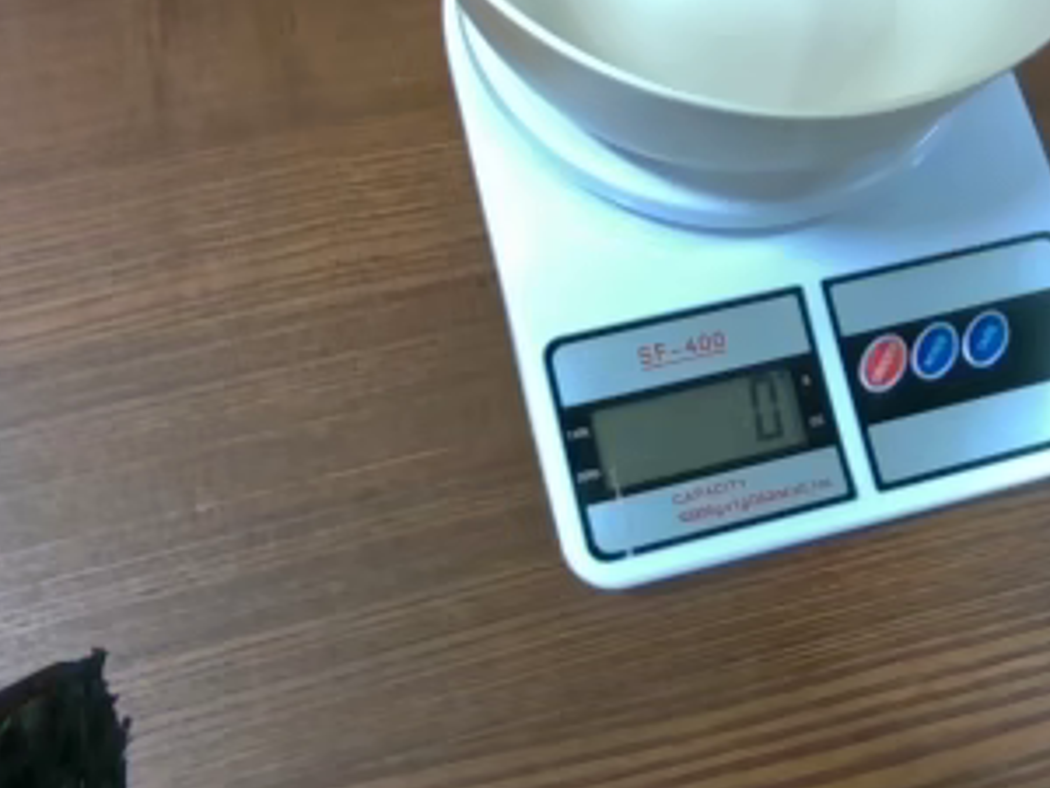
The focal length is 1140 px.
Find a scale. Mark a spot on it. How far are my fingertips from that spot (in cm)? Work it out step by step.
Where the fingertips would meet: at (663, 734), depth ≈ 9.5 cm
Scale: at (817, 362), depth ≈ 28.8 cm
Forward = object depth - fingertip depth = 28.8 - 9.5 = 19.3 cm
Right of the fingertips ≈ 3.7 cm
Down from the fingertips ≈ -2.6 cm
Distance = sqrt(forward^2 + right^2 + down^2) = sqrt(19.3^2 + 3.7^2 + (-2.6)^2) = 19.8 cm
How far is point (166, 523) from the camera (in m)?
0.280
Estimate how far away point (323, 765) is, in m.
0.267
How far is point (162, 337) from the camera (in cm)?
29.4
